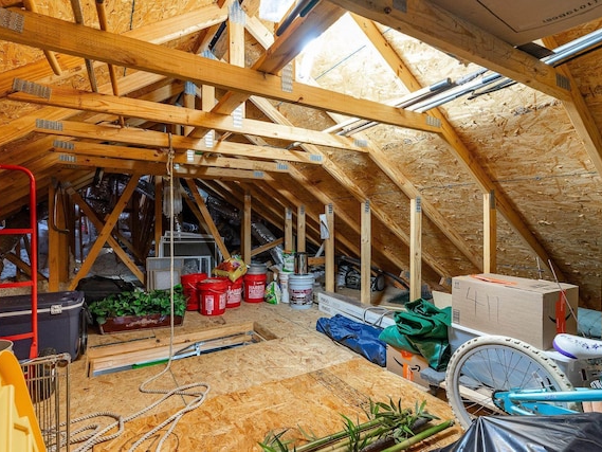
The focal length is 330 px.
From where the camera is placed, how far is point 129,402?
218 centimetres

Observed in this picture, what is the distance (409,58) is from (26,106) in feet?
8.23

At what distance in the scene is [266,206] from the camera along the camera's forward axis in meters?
5.99

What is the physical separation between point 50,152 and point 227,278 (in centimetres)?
248

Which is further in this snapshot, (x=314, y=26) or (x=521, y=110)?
(x=521, y=110)

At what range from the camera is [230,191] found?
5901 mm

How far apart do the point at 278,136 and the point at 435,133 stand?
4.03 ft

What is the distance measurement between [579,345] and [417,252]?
2.02 m

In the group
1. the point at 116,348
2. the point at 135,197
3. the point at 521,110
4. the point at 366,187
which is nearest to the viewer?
the point at 521,110

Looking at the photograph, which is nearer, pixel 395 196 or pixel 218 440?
pixel 218 440

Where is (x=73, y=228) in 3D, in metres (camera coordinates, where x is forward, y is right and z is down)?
(5.67, -3.95, 0.04)

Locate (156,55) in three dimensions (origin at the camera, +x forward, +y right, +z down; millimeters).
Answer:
(1318, -585, -688)

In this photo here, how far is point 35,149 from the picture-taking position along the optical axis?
2.78 meters

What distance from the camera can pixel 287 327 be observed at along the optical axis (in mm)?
3798

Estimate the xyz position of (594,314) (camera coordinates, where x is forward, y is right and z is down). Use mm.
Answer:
(2724, 2434, 738)

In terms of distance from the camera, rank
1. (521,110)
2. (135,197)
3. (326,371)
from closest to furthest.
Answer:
1. (521,110)
2. (326,371)
3. (135,197)

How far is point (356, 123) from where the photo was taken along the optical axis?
2744 millimetres

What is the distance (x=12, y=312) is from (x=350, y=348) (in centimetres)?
279

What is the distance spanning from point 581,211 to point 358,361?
2.03m

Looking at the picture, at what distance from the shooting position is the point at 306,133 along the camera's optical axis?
9.34 feet

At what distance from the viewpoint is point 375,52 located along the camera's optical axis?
2.25 metres

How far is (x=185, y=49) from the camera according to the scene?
8.57 ft

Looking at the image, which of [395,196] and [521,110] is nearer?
[521,110]
